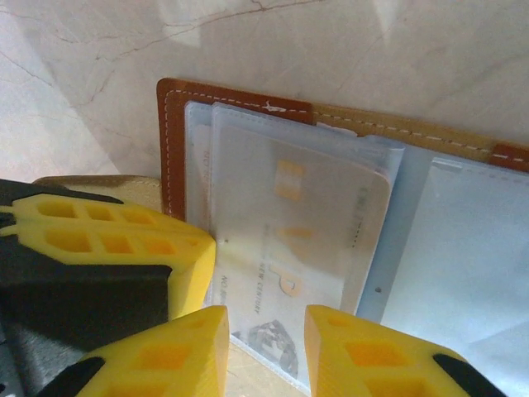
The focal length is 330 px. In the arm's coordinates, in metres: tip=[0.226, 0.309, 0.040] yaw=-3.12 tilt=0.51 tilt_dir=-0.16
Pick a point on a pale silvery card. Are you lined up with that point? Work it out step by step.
Pale silvery card: at (306, 224)
Spot straight below the gripper: (291, 287)
Offset right in the image: about 0.005 m
Offset up in the image: about 0.024 m
Image right, in the arm's axes = (cos(yaw), sin(yaw)) = (cos(-3.12), sin(-3.12)) = (-1.000, -0.022)
Image up, in the arm's axes = (-sin(yaw), cos(yaw)) = (0.022, -1.000)
Move = offset right * image right + offset up * image up = 0.005 * (-1.000, -0.022) + 0.024 * (0.022, -1.000) = (-0.004, -0.024) m
Target = tip + move = (0.226, 0.309) + (-0.004, -0.024) = (0.222, 0.285) m
Length of the move = sqrt((-0.004)^2 + (-0.024)^2) = 0.024 m
Lined up (within 0.02 m)? 0.024 >= 0.02, so no
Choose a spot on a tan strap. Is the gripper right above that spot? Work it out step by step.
Tan strap: at (108, 184)
Spot straight below the gripper: (291, 287)
Offset right in the image: about -0.083 m
Offset up in the image: about 0.025 m
Image right, in the arm's axes = (cos(yaw), sin(yaw)) = (cos(-3.12), sin(-3.12)) = (-1.000, -0.022)
Image up, in the arm's axes = (-sin(yaw), cos(yaw)) = (0.022, -1.000)
Move = offset right * image right + offset up * image up = -0.083 * (-1.000, -0.022) + 0.025 * (0.022, -1.000) = (0.084, -0.023) m
Target = tip + move = (0.226, 0.309) + (0.084, -0.023) = (0.310, 0.286) m
Length of the move = sqrt(0.084^2 + (-0.023)^2) = 0.087 m
Lined up (within 0.02 m)? 0.087 >= 0.02, so no
